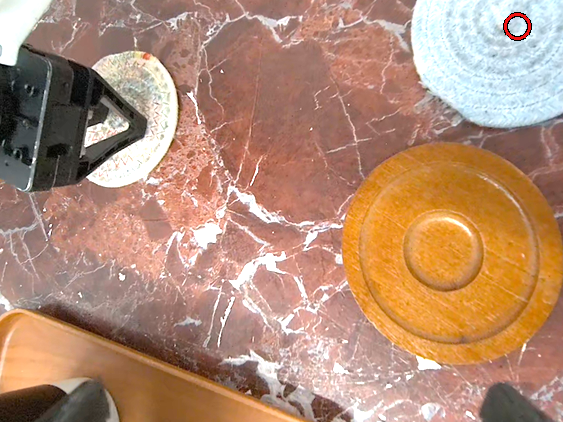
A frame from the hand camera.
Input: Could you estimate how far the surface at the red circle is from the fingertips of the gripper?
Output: 21.9 centimetres
